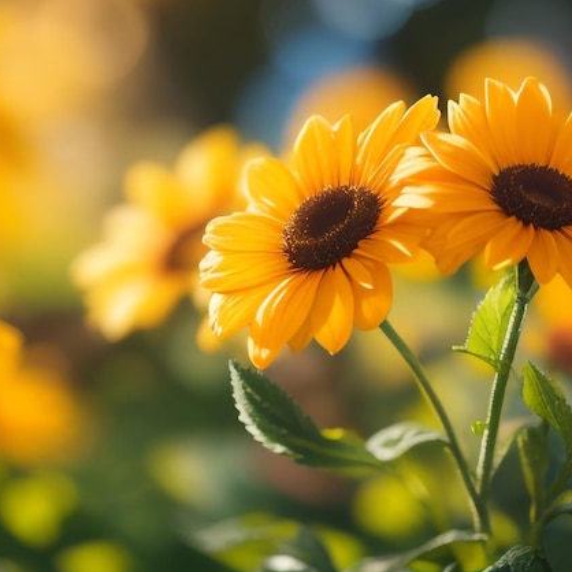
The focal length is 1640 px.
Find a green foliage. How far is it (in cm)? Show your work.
Location: (292, 426)
Edge pixels: (230, 378), (379, 467)
Size in the image = √((379 − 230)² + (467 − 378)²) = 174 px
True size ≈ 5.5 cm
Distance = focal length × true size / size in the image = 1640 × 5.5 / 174 = 51.8 cm
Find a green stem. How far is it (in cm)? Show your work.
Location: (502, 381)
Edge pixels: (481, 498), (524, 260)
Size in the image = √((524 − 481)² + (498 − 260)²) = 242 px
True size ≈ 7.4 cm
Distance = focal length × true size / size in the image = 1640 × 7.4 / 242 = 50.1 cm
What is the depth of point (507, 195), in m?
0.50
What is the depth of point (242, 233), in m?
0.52
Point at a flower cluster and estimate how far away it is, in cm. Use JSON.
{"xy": [438, 210], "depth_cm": 47.9}
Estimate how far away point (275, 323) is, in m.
0.50
